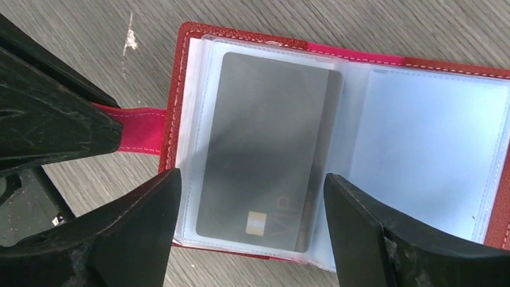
**What is the distance that the fingertips are from the red strap (centimeters)? Leave out the unit.**
5.1

**Along the direction of approach, how far does the greyish credit card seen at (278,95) lie ahead of the tips (centimeters)? Leave out the unit.**
2.9

**distance gripper fingertips→the small red folding card holder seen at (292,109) (centimeters)? Leave out the unit.**
3.6

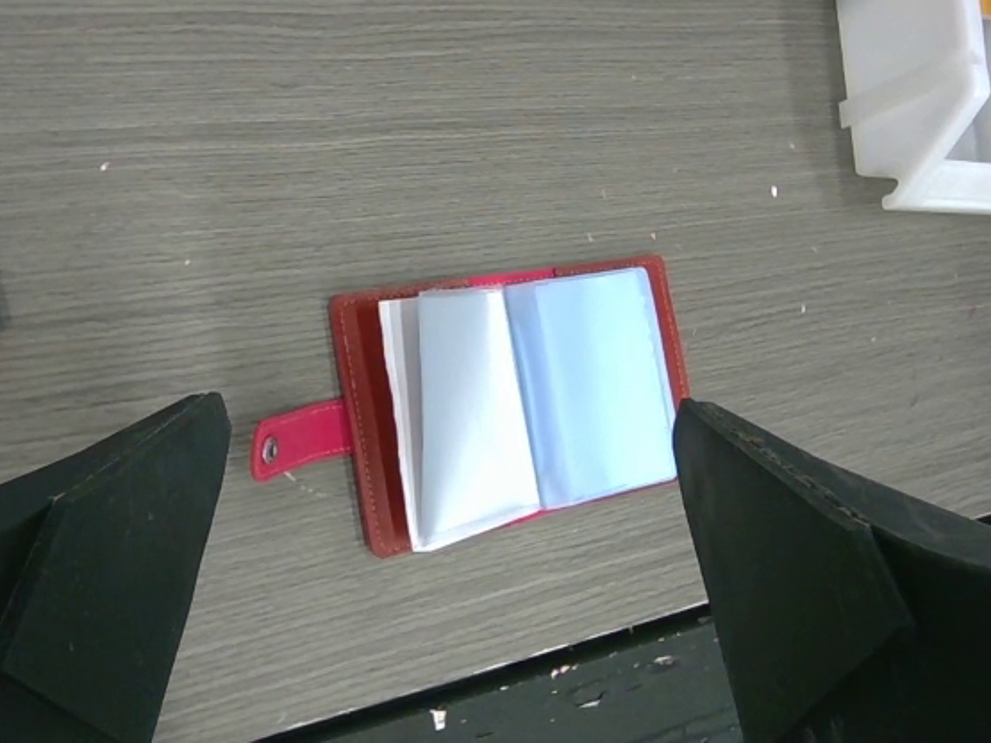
**What is the distance that the fingertips are from the small red folding card holder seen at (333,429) (centimeters)? Leave out the unit.**
16.1

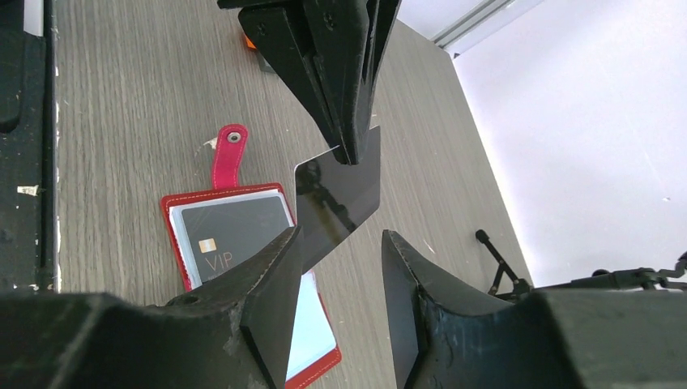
**What is the distance that the fingertips are from the dark grey card seen at (232,228) (centimeters)? Leave out the unit.**
13.3

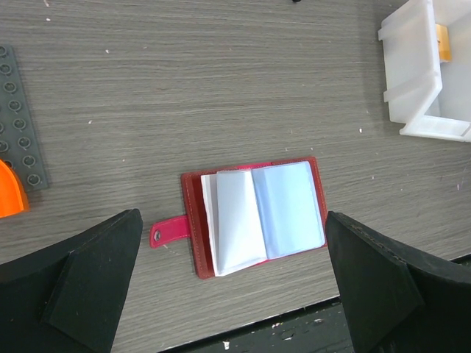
**What is the distance that the fingertips are from the small red folding card holder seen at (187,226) (centimeters)? Leave out the unit.**
16.9

